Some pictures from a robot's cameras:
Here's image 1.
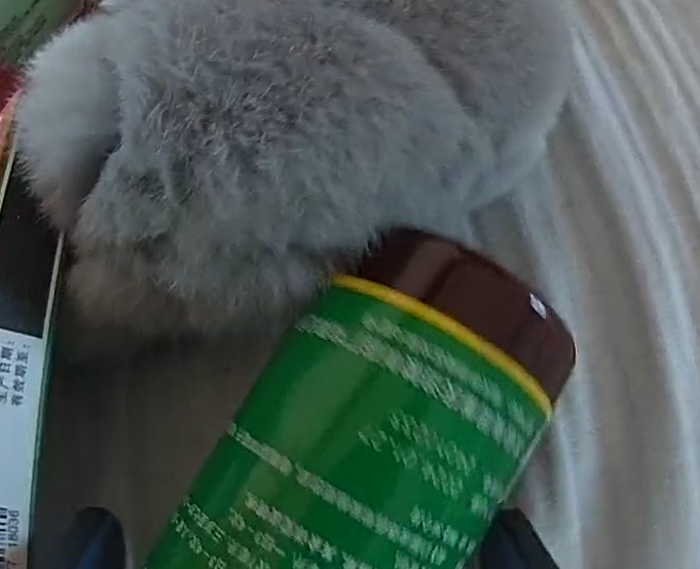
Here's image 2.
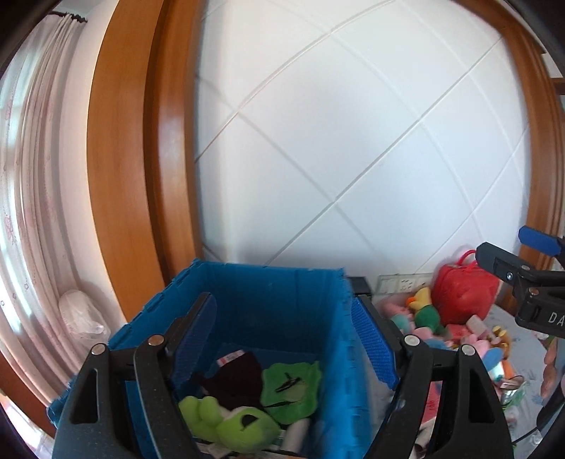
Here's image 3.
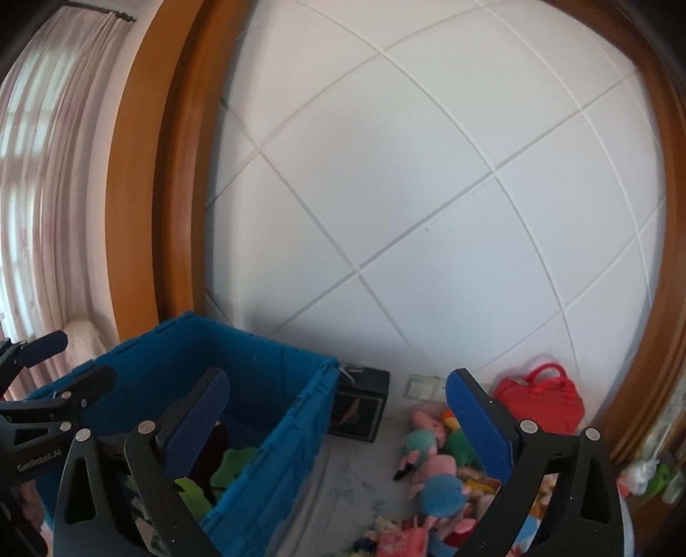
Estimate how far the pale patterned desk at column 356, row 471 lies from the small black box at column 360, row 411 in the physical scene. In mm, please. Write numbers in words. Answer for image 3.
one hundred fifty-seven millimetres
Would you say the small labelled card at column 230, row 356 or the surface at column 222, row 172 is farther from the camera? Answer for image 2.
the surface at column 222, row 172
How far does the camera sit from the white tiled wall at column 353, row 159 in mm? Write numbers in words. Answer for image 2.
six hundred twelve millimetres
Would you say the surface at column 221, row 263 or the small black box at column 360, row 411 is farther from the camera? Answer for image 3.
the surface at column 221, row 263
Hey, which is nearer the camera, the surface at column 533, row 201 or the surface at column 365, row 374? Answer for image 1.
the surface at column 365, row 374
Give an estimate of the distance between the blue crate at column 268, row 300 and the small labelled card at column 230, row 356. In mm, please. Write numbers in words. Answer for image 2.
two hundred two millimetres
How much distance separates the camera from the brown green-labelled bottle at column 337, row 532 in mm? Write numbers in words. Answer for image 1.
eighty-five millimetres
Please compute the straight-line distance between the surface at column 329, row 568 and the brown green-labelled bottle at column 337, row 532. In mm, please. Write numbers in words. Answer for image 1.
six millimetres
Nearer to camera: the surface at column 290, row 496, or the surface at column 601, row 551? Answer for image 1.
the surface at column 290, row 496
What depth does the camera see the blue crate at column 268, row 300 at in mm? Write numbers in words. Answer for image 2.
five hundred eighty-five millimetres
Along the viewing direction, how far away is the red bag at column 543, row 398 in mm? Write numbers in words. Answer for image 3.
four hundred seventy-three millimetres
